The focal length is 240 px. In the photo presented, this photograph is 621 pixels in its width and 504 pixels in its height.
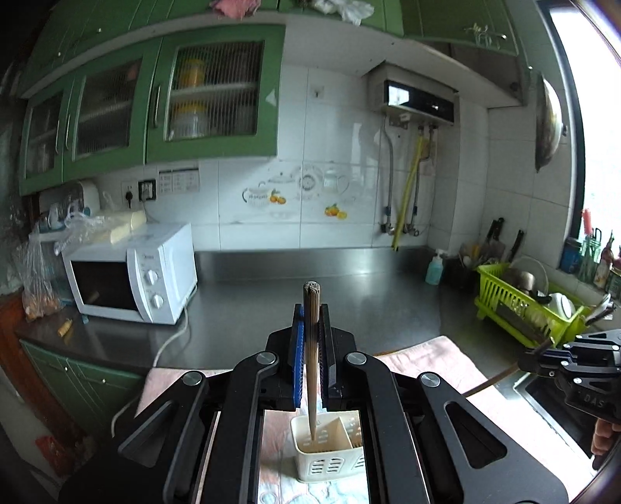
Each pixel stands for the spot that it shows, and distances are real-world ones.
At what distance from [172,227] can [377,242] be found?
0.860m

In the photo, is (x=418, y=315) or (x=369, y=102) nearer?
(x=418, y=315)

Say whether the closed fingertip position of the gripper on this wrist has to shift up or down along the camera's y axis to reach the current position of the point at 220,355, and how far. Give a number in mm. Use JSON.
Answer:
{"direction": "down", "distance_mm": 230}

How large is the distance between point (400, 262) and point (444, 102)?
2.536 feet

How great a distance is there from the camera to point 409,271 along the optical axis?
44.78 inches

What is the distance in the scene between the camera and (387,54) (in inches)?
22.48

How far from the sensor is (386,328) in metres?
0.686

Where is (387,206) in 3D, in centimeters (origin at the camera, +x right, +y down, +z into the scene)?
(33.1, -19.7, 101.8)

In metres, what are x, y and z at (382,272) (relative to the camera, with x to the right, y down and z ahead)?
(0.333, 0.106, 1.108)

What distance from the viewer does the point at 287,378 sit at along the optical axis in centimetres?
7.2

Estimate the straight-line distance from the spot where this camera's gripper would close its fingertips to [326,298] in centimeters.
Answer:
74.2

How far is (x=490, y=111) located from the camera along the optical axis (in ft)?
2.598

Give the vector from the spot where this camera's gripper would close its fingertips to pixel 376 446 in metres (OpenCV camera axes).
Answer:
(0.016, 0.013, -0.089)

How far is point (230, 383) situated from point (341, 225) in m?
0.978

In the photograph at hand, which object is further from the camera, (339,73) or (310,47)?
(339,73)

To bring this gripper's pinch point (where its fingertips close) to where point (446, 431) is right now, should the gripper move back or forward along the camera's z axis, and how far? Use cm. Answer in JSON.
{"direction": "back", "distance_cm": 8.9}

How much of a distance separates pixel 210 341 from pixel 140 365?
0.216 metres

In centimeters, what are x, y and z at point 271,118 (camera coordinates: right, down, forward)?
(-10.5, -33.6, 53.5)

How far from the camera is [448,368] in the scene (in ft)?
1.569

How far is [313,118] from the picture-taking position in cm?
84.5

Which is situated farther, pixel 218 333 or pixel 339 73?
pixel 339 73

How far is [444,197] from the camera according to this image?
0.986 metres

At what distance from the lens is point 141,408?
0.310 metres

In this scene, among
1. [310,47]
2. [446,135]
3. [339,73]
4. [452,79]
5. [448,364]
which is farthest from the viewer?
[446,135]

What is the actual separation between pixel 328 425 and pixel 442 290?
86.7 centimetres

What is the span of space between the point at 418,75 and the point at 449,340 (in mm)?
943

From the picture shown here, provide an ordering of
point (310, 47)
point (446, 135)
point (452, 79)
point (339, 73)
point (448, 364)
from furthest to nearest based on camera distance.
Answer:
point (446, 135) > point (339, 73) > point (452, 79) > point (310, 47) > point (448, 364)
